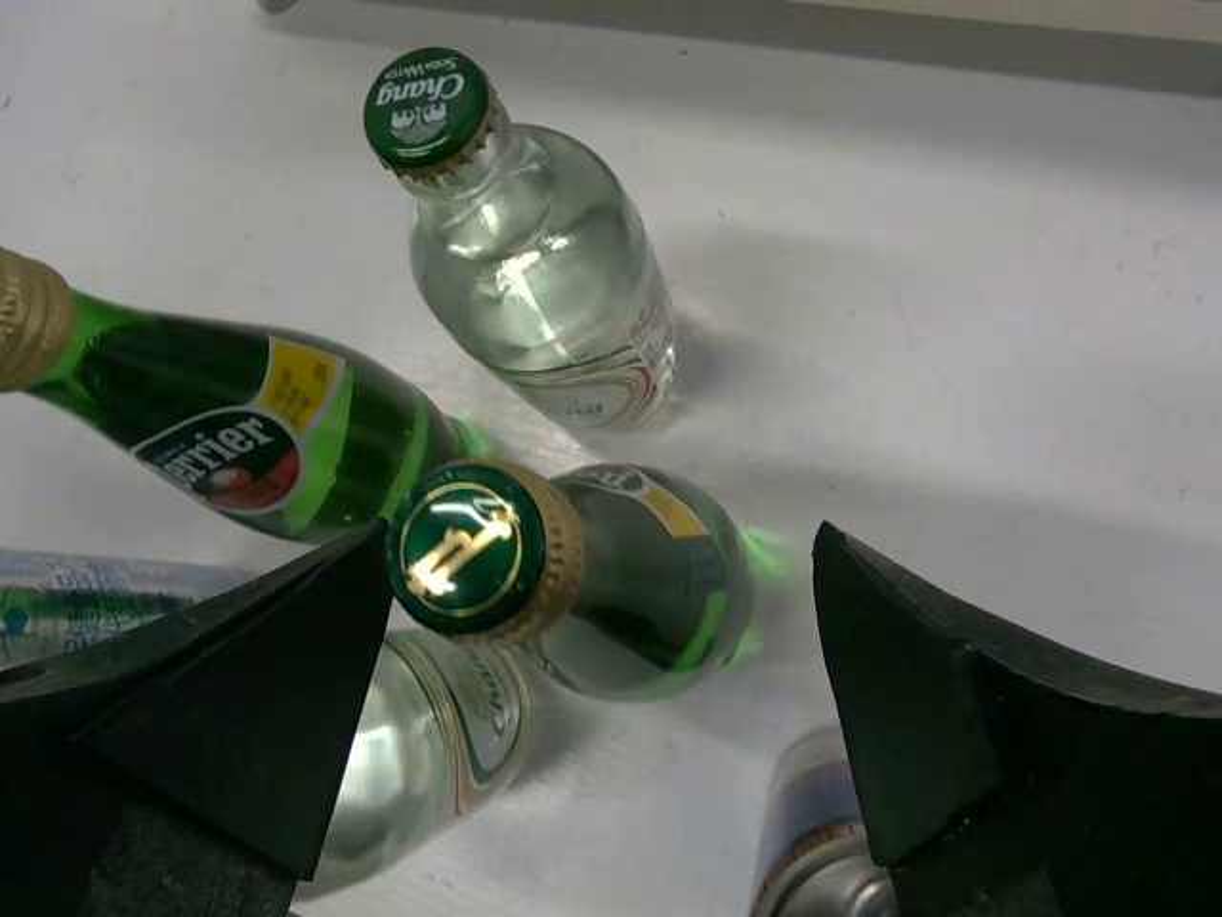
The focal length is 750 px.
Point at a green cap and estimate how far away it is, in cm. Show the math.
Location: (430, 106)
Edge pixels: (365, 111), (493, 111)
Size in pixels = 493 − 365 = 128 px
Actual size ≈ 2.6 cm
Distance = focal length × actual size ÷ size in pixels = 750 × 2.6 ÷ 128 = 15.2 cm
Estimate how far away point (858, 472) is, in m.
0.279
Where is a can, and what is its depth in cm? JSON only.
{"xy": [816, 870], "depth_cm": 13.9}
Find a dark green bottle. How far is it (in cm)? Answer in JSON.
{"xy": [608, 568], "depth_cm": 14.2}
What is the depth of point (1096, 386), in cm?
26.8
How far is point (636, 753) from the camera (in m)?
0.275
